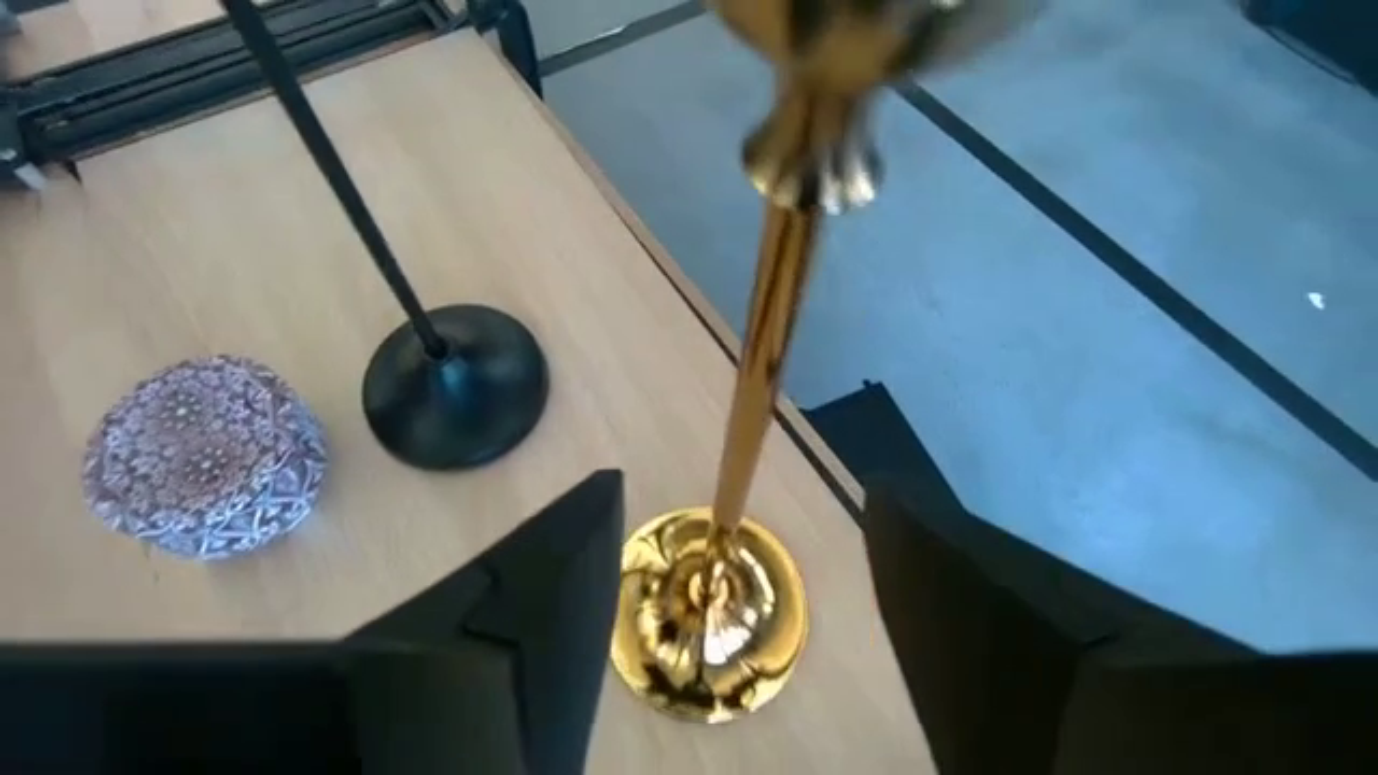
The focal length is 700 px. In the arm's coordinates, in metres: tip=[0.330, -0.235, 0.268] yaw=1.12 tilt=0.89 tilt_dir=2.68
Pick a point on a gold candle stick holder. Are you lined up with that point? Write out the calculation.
Gold candle stick holder: pixel (711, 627)
Spot straight below the gripper: (713, 651)
Error right in the image ≈ 0.000 m
Error up in the image ≈ 0.007 m
Image right, in the arm's axes = (cos(yaw), sin(yaw)) = (cos(1.12), sin(1.12)) = (0.436, 0.900)
Image up, in the arm's axes = (-sin(yaw), cos(yaw)) = (-0.900, 0.436)
Move = error right · image right + error up · image up = 0.000 · (0.436, 0.900) + 0.007 · (-0.900, 0.436) = (-0.006, 0.003) m
Goal = tip + move = (0.330, -0.235) + (-0.006, 0.003) = (0.324, -0.232) m
Distance to move = √((-0.006)² + 0.003²) = 0.007 m
Lined up (within 0.02 m)? 0.007 < 0.02, so yes
